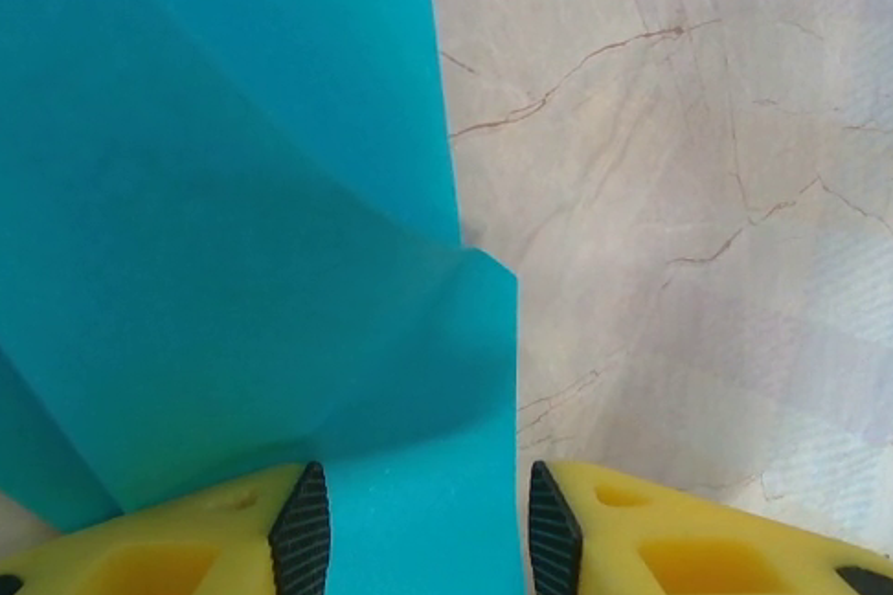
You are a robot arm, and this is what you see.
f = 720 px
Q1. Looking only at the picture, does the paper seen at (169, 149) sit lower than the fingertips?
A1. No

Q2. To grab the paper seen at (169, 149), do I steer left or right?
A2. Left

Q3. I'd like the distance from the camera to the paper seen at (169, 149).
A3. ~7.1cm

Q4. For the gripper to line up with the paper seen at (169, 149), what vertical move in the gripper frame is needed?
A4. Up: 4.8cm

